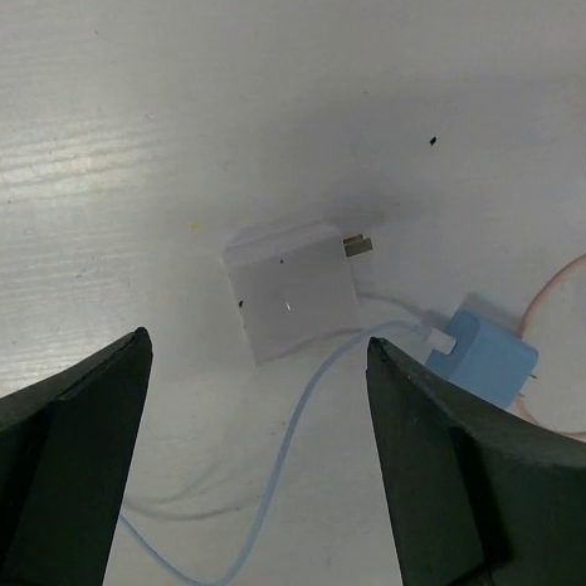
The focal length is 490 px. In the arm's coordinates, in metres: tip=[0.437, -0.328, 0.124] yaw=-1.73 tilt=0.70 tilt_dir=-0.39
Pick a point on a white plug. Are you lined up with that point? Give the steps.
White plug: pixel (292, 291)
Spot straight below the gripper: (233, 291)
Gap right in the picture ≈ 0.027 m
Gap up in the picture ≈ -0.001 m
Picture right, in the arm's axes = (cos(yaw), sin(yaw)) = (cos(-1.73), sin(-1.73)) = (-0.159, -0.987)
Picture up, in the arm's axes = (-sin(yaw), cos(yaw)) = (0.987, -0.159)
Move = gap right × picture right + gap up × picture up = 0.027 × (-0.159, -0.987) + (-0.001) × (0.987, -0.159) = (-0.005, -0.026) m
New position = tip + move = (0.437, -0.328) + (-0.005, -0.026) = (0.432, -0.354) m
Length of the move = √((-0.005)² + (-0.026)²) = 0.026 m
Lined up (within 0.02 m)? 0.026 ≥ 0.02, so no
